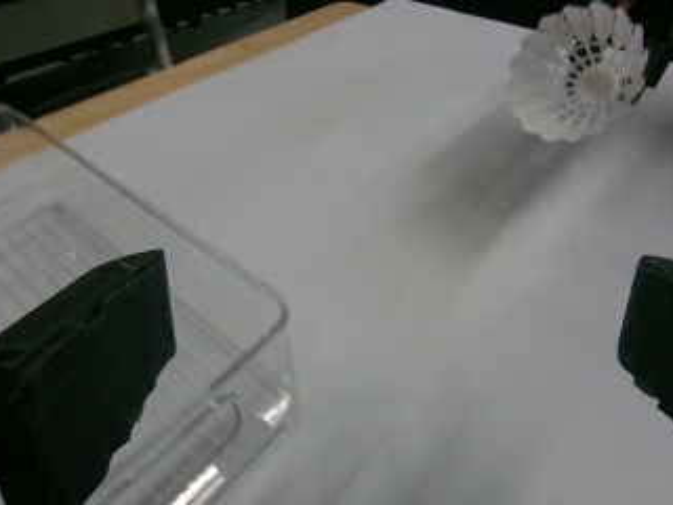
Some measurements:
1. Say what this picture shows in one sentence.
A gripper's dark jaws are open over a white surface, with a clear plastic container on the left and a white shuttlecock at the upper right.
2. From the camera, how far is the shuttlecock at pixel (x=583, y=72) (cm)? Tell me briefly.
Somewhere near 24.1 cm.
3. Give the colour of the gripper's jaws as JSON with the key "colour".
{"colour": "black"}
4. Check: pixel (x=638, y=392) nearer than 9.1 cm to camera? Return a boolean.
False
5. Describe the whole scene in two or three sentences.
The view looks across a white tabletop with a light wooden edge, framed by two dark, rough-edged gripper jaws. A transparent plastic bin with a ridged bottom is on the left, and a white shuttlecock is at the upper right, next to something dark. Soft shadows fall across the table, and the background is dark.
